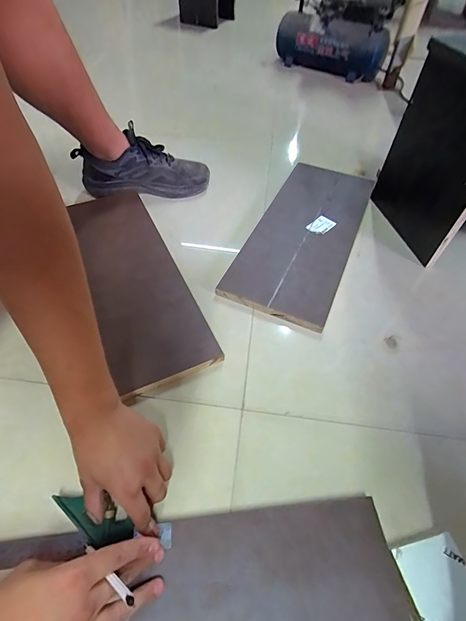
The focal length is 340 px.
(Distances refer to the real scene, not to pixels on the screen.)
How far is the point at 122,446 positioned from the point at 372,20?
5.226 ft

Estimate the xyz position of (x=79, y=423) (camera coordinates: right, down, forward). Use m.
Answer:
(-0.156, 0.115, 0.344)

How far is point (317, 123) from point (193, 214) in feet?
2.252

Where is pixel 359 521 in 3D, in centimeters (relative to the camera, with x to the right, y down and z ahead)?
(14.7, 24.5, 39.2)

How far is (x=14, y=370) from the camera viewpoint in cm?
51.2

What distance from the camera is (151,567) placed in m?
0.356

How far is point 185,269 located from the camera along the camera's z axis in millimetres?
644

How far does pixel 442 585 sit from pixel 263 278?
47.8 centimetres

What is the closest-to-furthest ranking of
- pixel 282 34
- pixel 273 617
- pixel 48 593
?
pixel 48 593 < pixel 273 617 < pixel 282 34

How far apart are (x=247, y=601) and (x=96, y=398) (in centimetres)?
25.8

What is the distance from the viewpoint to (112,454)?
342 millimetres

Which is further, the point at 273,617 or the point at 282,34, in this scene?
the point at 282,34

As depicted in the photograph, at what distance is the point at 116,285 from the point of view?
598mm

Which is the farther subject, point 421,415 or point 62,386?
point 421,415

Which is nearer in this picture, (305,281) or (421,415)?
(421,415)

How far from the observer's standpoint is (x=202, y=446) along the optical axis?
1.496 ft

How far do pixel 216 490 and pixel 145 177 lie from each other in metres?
0.668

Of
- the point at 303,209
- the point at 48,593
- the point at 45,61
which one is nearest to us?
the point at 48,593

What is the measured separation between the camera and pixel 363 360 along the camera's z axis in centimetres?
54.1

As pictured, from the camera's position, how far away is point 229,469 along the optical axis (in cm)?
43.7

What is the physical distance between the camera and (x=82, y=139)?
671 mm

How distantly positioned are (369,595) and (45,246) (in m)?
0.466

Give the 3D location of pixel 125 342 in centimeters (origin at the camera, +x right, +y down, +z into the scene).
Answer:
(-17.6, 5.2, 55.3)
